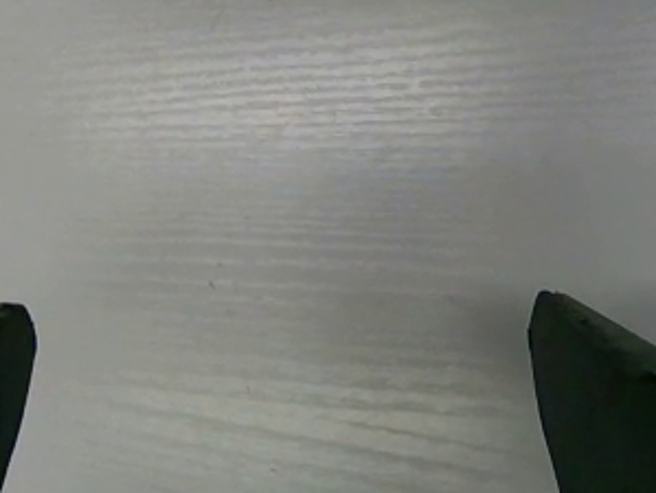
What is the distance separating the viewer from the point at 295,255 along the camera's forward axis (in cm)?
23.1

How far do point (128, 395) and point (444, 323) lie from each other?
9.6cm

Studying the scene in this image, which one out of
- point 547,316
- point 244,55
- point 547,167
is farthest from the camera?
point 244,55

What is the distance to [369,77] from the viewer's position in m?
0.220

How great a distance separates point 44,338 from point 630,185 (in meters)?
0.171

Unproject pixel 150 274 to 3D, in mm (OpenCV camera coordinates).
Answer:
(-51, 8, 246)

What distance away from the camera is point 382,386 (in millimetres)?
226

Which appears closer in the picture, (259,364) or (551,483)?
(551,483)

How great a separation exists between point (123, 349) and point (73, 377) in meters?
0.020

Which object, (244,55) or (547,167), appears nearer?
(547,167)

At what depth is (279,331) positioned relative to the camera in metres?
0.235

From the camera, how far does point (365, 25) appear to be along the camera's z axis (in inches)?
8.62

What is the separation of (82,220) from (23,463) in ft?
0.260

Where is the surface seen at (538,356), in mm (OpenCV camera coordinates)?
(35, 18, 147)

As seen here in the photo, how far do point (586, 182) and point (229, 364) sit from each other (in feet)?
0.349

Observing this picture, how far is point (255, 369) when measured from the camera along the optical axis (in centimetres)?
23.8

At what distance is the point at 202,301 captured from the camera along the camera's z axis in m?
0.241

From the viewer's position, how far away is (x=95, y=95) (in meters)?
0.247

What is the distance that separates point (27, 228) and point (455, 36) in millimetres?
139

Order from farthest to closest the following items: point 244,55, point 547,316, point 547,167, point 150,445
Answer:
point 150,445 > point 244,55 > point 547,167 > point 547,316

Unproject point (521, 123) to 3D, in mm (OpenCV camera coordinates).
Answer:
(46, -30, 208)

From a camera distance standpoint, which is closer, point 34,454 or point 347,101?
point 347,101

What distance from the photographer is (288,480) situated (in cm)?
23.8
